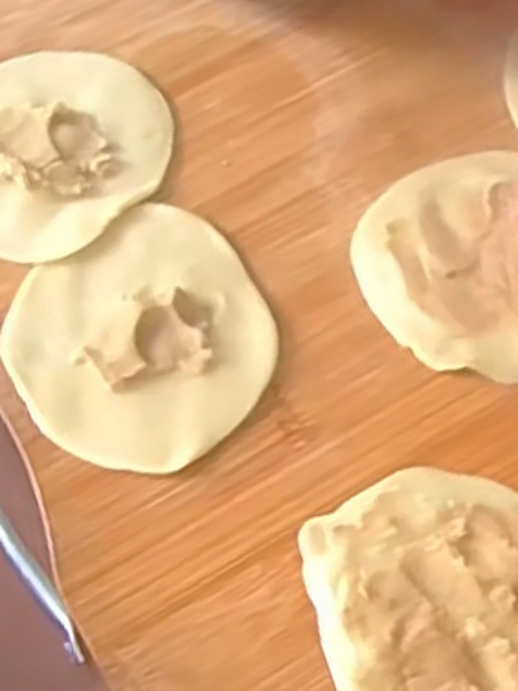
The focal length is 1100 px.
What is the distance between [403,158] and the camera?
0.367 metres

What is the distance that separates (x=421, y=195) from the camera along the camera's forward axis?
35.7cm

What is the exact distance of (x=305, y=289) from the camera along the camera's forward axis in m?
0.345

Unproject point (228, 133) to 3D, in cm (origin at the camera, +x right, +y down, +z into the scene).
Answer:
(-1.0, -7.1, 37.0)

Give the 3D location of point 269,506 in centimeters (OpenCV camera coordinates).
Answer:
(0.3, 4.6, 31.8)

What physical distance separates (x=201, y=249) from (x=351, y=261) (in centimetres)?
4.8

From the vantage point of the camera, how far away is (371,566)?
0.309 m

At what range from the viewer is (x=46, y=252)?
0.344 metres

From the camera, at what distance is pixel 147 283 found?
13.40 inches

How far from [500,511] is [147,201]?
0.145 m

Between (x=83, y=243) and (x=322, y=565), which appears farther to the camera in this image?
(x=83, y=243)

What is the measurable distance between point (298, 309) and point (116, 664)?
0.391 ft

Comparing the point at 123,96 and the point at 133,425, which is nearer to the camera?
the point at 133,425

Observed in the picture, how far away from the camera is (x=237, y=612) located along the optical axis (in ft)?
1.007

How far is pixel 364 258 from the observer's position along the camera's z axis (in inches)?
13.70

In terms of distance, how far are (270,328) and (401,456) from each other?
0.055 m

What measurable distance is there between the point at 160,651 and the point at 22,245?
0.132 m

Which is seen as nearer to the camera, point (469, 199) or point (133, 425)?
point (133, 425)

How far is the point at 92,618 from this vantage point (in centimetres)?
30.3

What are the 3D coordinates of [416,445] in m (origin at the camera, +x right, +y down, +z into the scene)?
(0.046, 0.030, 0.328)

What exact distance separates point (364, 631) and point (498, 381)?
0.283 ft
